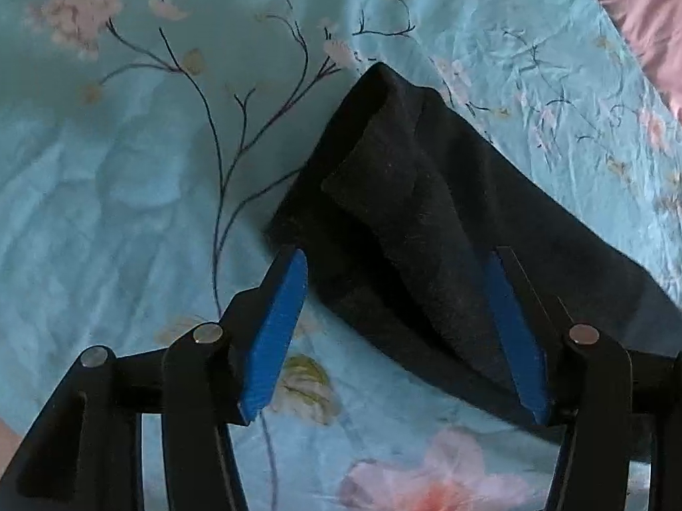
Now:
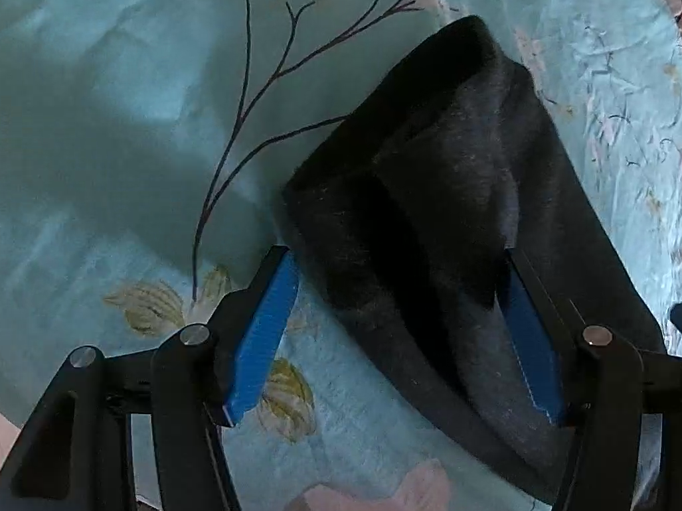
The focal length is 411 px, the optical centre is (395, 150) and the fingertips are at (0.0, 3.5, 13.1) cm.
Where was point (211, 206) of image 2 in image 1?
[219, 251]
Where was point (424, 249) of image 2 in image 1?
[376, 240]
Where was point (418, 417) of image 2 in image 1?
[430, 388]
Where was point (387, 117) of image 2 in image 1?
[331, 161]
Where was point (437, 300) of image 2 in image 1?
[400, 278]
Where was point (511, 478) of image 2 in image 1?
[540, 433]
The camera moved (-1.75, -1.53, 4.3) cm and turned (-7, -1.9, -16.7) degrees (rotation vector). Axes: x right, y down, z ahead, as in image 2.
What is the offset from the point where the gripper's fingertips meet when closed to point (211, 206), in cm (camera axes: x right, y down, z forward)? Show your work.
Same point in image 1: (219, 251)
Lens distortion: significant, but it mostly cancels in the depth
With the camera's turn undone = (219, 251) rotated by (7, 1.9, 16.7) degrees = (223, 148)
Disparity in y = 148 - 206 = -58 px
Pixels from centre = 148 - 150 = -2 px
Depth = (focal length * move down - pixels from centre * move ahead) / disparity = (411 * (-1.53) - (-2) * 4.3) / (-58) = (-628.83 - (-8.6)) / (-58) = -620.23 / (-58) = 10.7 cm
Right of the camera ≈ -5.2 cm
Down from the camera ≈ 1.6 cm
From the fingertips = (right, down, depth) - fingertips = (-5.2, 1.6, 10.7) - (0.0, 3.5, 13.1) = (-5.2, -1.9, -2.4) cm
Between the fingers? no
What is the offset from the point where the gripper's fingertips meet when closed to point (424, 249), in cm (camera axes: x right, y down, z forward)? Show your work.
Same point in image 1: (376, 240)
Lens distortion: small
With the camera's turn undone = (376, 240) rotated by (7, 1.9, 16.7) degrees = (372, 182)
Disparity in y = 182 - 249 = -67 px
Pixels from centre = 182 - 150 = 32 px
Depth = (focal length * move down - pixels from centre * move ahead) / disparity = (411 * (-1.53) - 32 * 4.3) / (-67) = (-628.83 - 137.6) / (-67) = -766.43 / (-67) = 11.4 cm
Right of the camera = (x - centre x) * depth / focal length = (424 - 395) * 11.4 / 411 = 0.8 cm
Down from the camera = (y - centre y) * depth / focal length = (249 - 150) * 11.4 / 411 = 2.7 cm
From the fingertips = (right, down, depth) - fingertips = (0.8, 2.7, 11.4) - (0.0, 3.5, 13.1) = (0.8, -0.8, -1.7) cm
Between the fingers? maybe
